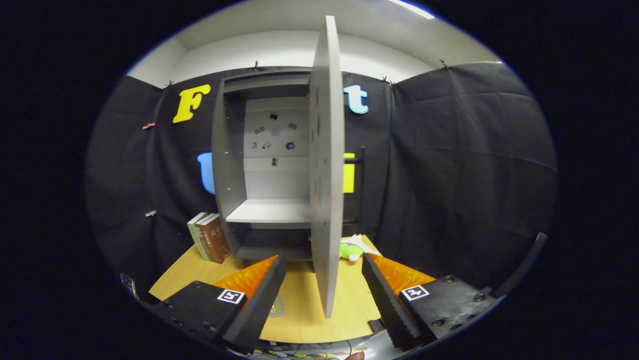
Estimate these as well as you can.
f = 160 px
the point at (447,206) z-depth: 68.5 cm.
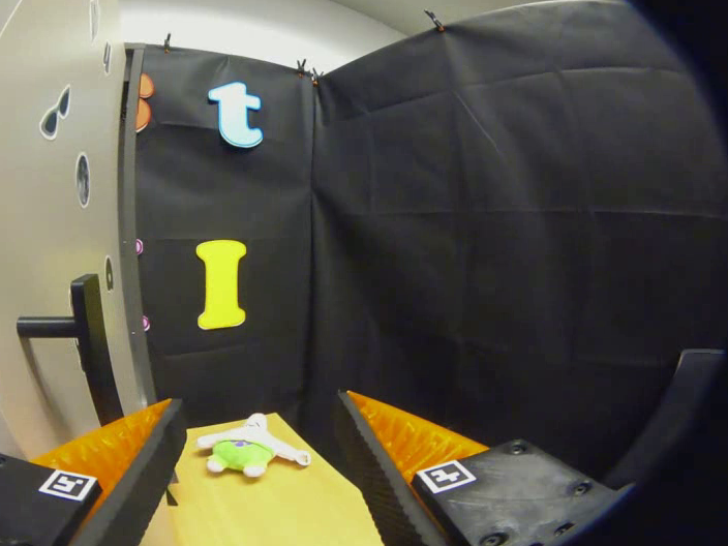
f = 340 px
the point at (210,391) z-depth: 96.5 cm.
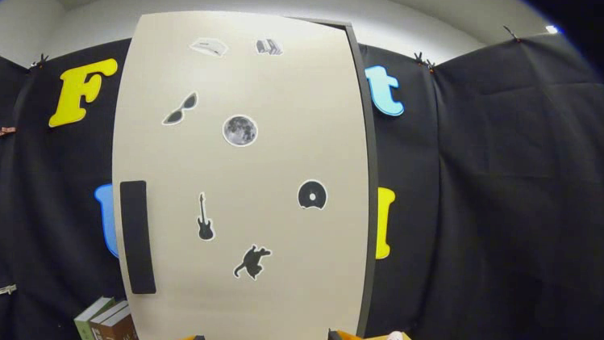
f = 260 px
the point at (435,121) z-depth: 102.7 cm.
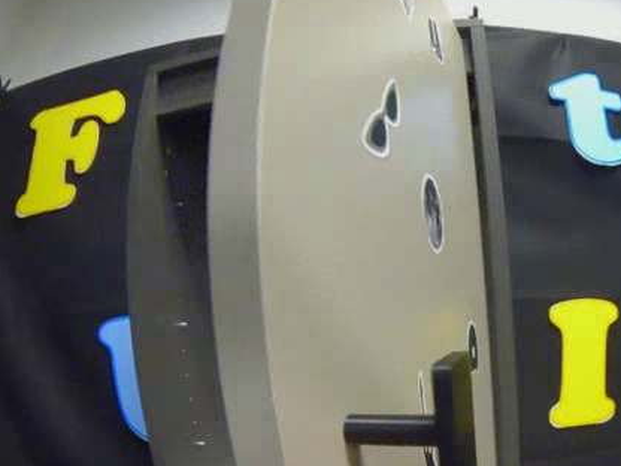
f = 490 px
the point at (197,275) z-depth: 67.2 cm.
